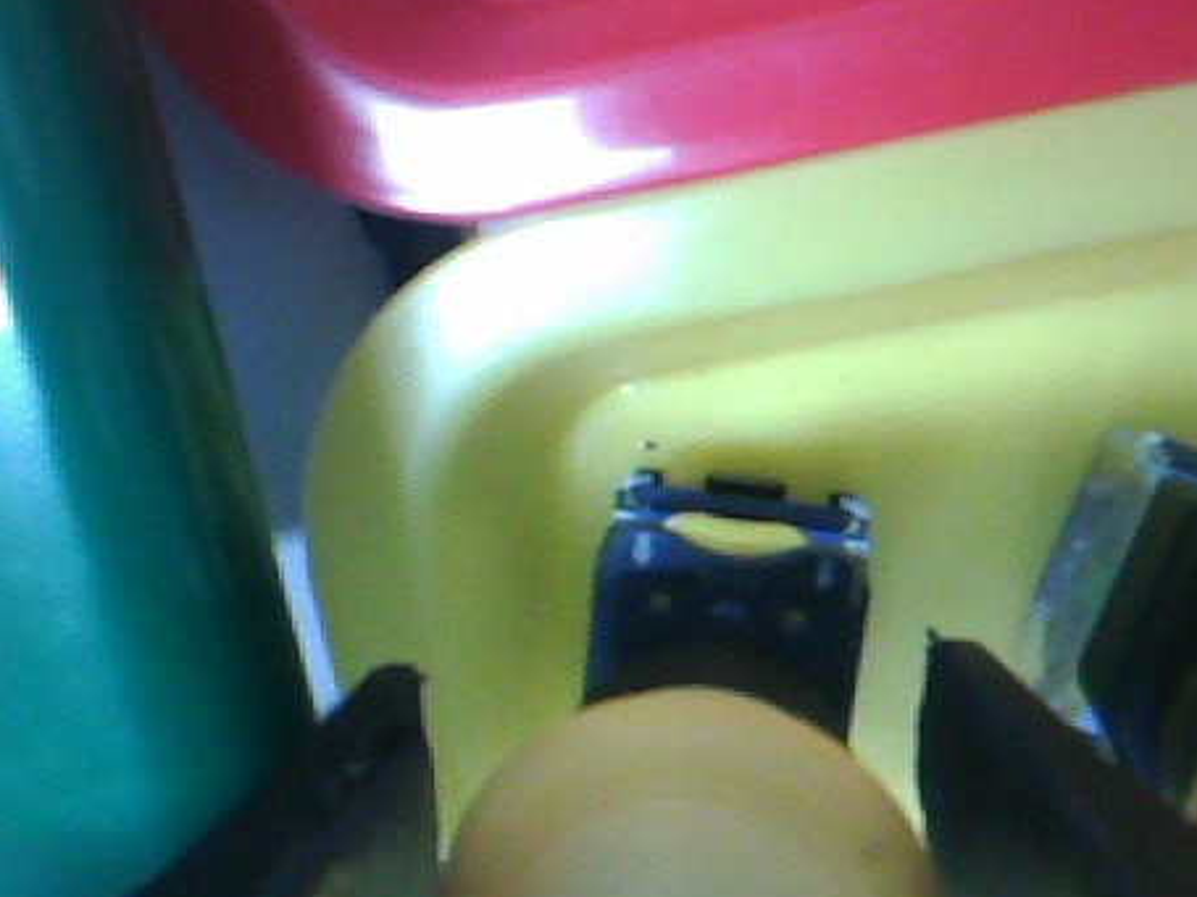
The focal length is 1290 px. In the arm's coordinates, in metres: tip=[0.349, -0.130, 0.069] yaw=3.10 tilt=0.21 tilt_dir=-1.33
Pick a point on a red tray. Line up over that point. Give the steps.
Red tray: pixel (464, 9)
Where the gripper would land: (696, 756)
Error right in the picture ≈ -0.028 m
Error up in the picture ≈ 0.073 m
Picture right, in the arm's axes = (cos(yaw), sin(yaw)) = (cos(3.10), sin(3.10)) = (-0.999, 0.042)
Picture up, in the arm's axes = (-sin(yaw), cos(yaw)) = (-0.042, -0.999)
Move = error right × picture right + error up × picture up = -0.028 × (-0.999, 0.042) + 0.073 × (-0.042, -0.999) = (0.025, -0.074) m
Goal = tip + move = (0.349, -0.130) + (0.025, -0.074) = (0.374, -0.204) m
Length of the move = √(0.025² + (-0.074)²) = 0.078 m
Lined up to begin with (within 0.02 m)? 0.078 ≥ 0.02, so no
